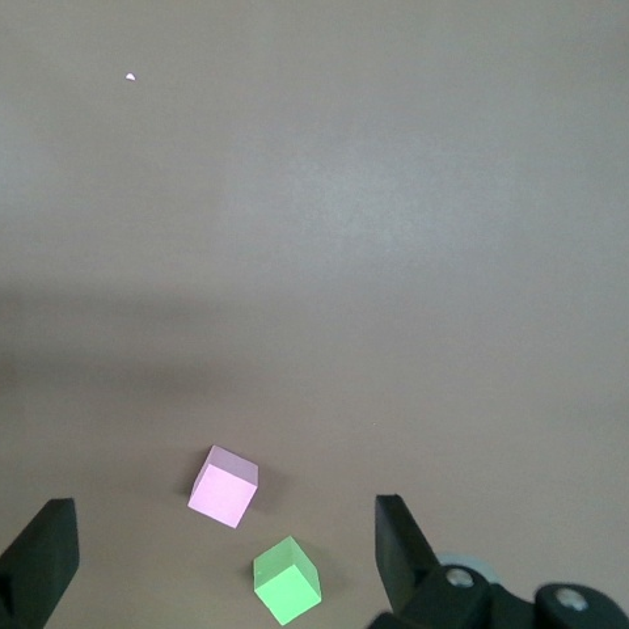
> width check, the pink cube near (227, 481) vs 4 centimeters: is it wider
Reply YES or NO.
YES.
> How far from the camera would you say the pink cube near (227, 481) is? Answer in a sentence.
Its depth is about 58.2 centimeters.
